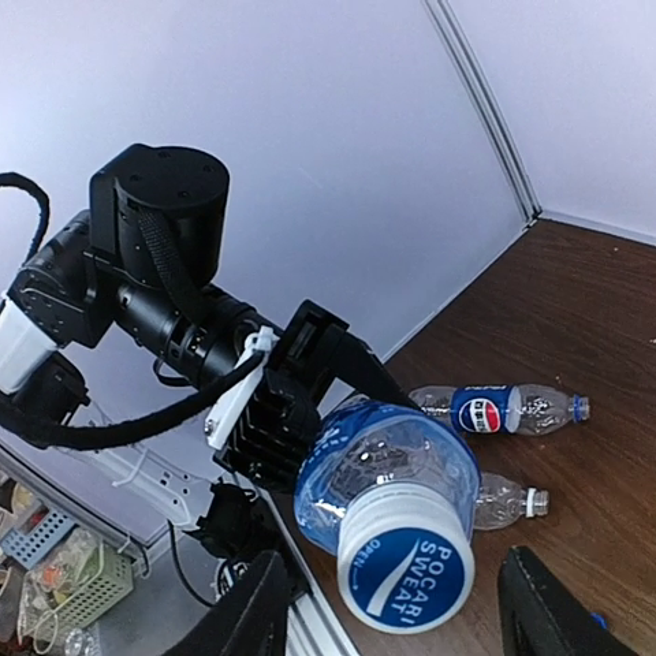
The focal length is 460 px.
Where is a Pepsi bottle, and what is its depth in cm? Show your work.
Position in the image: (491, 409)
Endpoints: (499, 386), (499, 432)
Size in pixels = 432 − 386 = 46 px
Real size ≈ 5.6 cm
Depth = focal length × real size ÷ size in pixels = 460 × 5.6 ÷ 46 = 56.0 cm
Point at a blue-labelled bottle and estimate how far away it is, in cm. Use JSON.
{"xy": [387, 491], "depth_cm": 10.6}
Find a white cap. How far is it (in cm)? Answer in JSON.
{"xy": [405, 559], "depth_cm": 8.7}
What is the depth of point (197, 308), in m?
0.225
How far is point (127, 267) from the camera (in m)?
0.215
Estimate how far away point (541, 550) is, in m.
0.428
